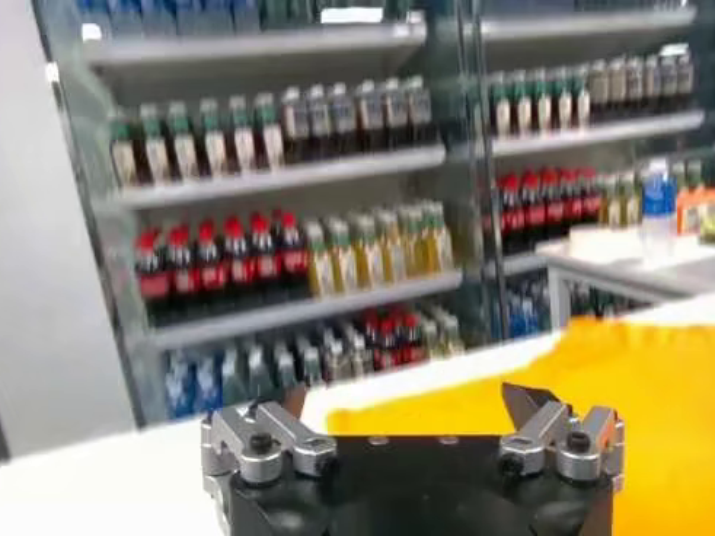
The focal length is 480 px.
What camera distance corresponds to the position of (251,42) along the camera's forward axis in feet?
3.96

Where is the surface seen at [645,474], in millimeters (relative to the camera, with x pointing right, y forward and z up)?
(225, 361, -161)

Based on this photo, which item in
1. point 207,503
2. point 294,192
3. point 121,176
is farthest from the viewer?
point 294,192

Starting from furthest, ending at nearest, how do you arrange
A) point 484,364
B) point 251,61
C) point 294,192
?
point 294,192 > point 251,61 > point 484,364

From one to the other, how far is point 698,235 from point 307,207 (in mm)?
1099

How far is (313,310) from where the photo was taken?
129.1 cm

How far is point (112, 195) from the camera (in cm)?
115.3

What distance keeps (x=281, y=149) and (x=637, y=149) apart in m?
1.43

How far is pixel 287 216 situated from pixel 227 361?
43.3 cm

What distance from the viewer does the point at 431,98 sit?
1.36m

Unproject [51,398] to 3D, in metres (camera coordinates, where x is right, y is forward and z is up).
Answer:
(-1.080, 1.719, -0.461)

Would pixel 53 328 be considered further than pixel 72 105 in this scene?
Yes

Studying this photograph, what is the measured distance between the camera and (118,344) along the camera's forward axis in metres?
1.11

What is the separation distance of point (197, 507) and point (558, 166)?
5.447ft

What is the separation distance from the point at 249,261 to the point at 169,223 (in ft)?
1.28

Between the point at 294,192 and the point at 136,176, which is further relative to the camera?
the point at 294,192

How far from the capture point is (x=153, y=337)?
1.21m

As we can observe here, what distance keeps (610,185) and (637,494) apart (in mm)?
1390

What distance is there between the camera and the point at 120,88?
1.40 metres

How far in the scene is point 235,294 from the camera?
1271 millimetres

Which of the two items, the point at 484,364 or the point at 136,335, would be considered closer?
the point at 484,364

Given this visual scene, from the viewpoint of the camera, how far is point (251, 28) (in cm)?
123.0

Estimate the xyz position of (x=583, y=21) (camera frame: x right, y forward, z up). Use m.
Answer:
(0.667, 1.395, 0.727)
